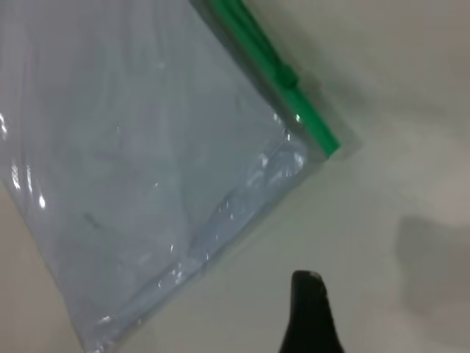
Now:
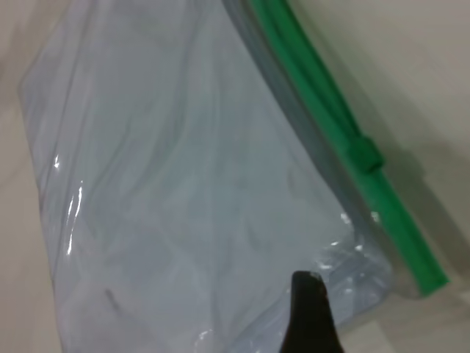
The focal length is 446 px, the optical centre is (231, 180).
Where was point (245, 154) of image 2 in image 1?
[192, 86]
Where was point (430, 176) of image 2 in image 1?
[324, 86]
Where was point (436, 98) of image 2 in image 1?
[323, 34]
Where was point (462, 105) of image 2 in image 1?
[339, 37]
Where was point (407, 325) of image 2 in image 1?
[319, 181]
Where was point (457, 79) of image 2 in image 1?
[335, 20]
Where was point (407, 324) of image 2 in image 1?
[319, 180]
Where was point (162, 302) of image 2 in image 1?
[140, 210]
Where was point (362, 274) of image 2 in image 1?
[288, 156]
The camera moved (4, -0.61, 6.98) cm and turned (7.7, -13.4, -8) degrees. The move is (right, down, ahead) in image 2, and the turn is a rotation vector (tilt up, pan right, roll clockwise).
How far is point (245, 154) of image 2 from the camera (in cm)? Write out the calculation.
In image 1: (192, 86)
Lens distortion: small
Without the rotation = (192, 86) rotated by (-7.7, 13.4, 8) degrees = (306, 150)
Shift in x = 306 - 245 = 61 px
Pixels from centre = 306 - 231 = 75 px
Depth = (focal length * move right - pixels from centre * move ahead) / shift = (446 * 4 - 75 * 6.98) / 61 = (1784 - 523.5) / 61 = 1260.5 / 61 = 20.7 cm
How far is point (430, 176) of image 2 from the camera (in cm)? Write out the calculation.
In image 1: (324, 86)
Lens distortion: small
Without the rotation = (324, 86) rotated by (-7.7, 13.4, 8) degrees = (447, 164)
Shift in x = 447 - 430 = 17 px
Pixels from centre = 447 - 231 = 216 px
Depth = (focal length * move right - pixels from centre * move ahead) / shift = (446 * 4 - 216 * 6.98) / 17 = (1784 - 1507.68) / 17 = 276.32 / 17 = 16.3 cm
